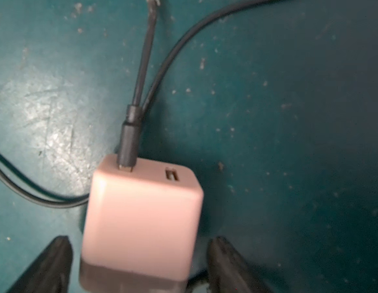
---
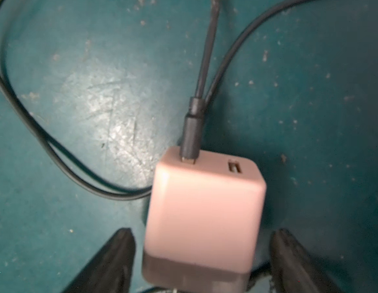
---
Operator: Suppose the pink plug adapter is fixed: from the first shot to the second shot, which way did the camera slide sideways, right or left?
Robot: Left.
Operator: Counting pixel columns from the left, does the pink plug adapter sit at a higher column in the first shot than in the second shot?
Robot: No.
